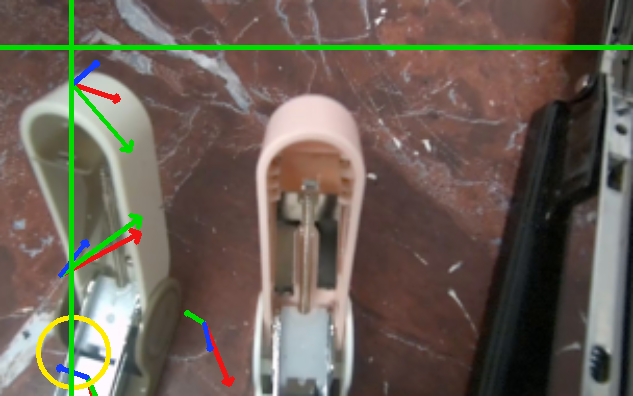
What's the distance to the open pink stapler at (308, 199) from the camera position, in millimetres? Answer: 85
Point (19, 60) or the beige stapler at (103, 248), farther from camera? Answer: point (19, 60)
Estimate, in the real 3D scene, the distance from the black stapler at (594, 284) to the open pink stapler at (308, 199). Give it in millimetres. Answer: 83
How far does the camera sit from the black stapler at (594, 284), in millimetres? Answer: 110
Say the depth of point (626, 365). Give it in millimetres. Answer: 101
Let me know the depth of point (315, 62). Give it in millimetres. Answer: 170
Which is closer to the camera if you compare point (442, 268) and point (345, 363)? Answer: point (345, 363)
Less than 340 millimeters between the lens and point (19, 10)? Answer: Yes
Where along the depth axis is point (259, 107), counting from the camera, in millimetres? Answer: 161
